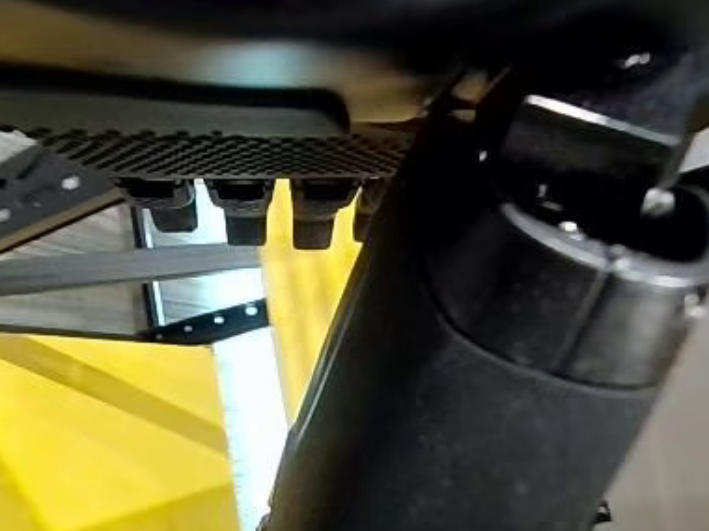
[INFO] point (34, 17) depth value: 5.0 cm
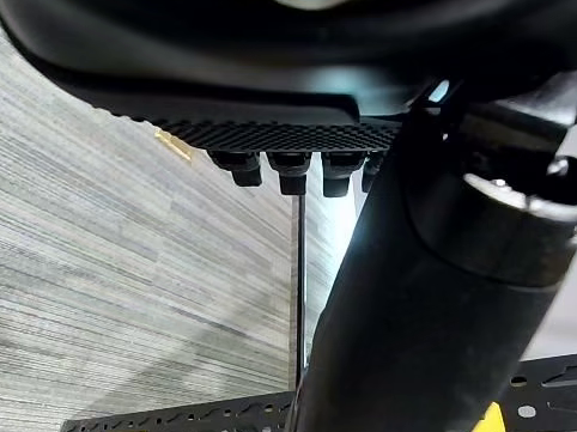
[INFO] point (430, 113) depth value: 5.9 cm
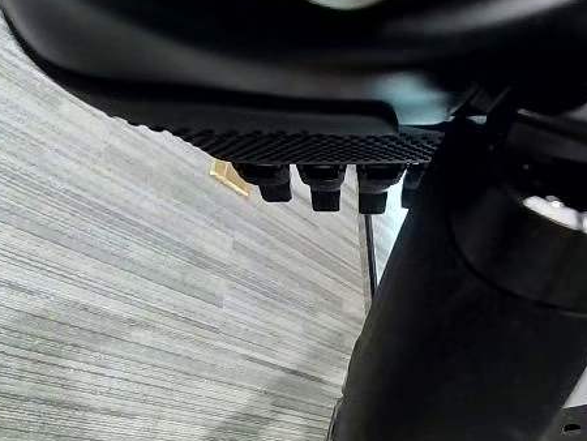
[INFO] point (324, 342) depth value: 95.6 cm
